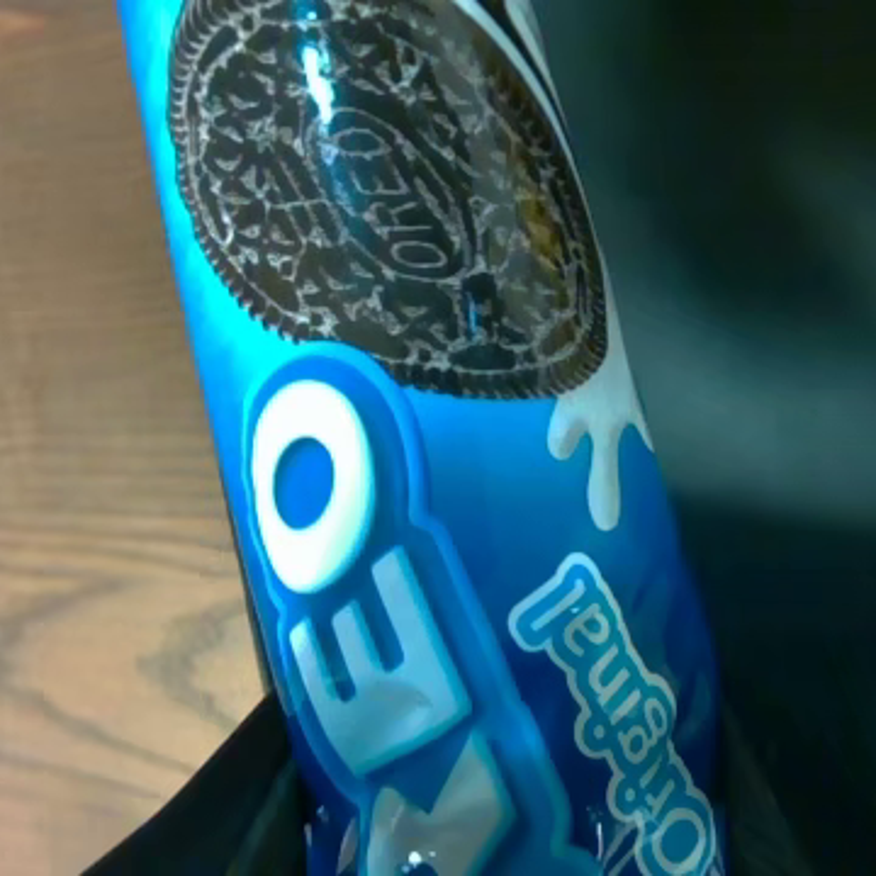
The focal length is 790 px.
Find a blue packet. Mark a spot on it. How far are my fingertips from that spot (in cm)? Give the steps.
Where the fingertips would meet: pixel (502, 724), depth ~ 9.5 cm
Blue packet: pixel (480, 624), depth ~ 6.5 cm
Forward = object depth - fingertip depth = 6.5 - 9.5 = -3.0 cm
Right of the fingertips ~ -0.2 cm
Down from the fingertips ~ -1.9 cm
Total distance = sqrt(forward**2 + right**2 + down**2) = sqrt((-3.0)**2 + (-0.2)**2 + (-1.9)**2) = 3.6 cm
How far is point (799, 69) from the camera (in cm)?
18.3
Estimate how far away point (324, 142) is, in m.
0.066
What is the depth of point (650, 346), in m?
0.205
